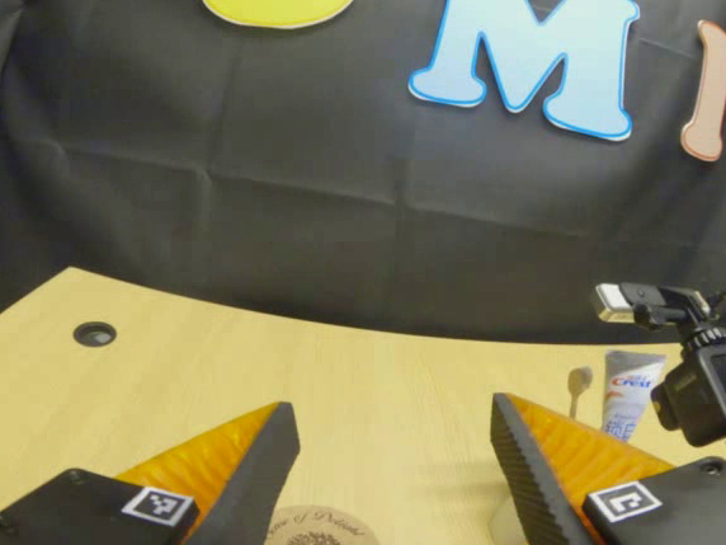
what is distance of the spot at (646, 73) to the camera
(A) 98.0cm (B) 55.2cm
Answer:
B
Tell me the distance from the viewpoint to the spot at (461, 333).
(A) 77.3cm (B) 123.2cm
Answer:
A
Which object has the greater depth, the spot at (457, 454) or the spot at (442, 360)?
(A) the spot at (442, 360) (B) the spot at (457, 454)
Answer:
A
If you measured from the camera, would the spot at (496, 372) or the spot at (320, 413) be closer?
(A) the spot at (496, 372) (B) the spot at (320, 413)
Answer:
B
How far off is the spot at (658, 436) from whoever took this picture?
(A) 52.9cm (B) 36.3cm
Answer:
B
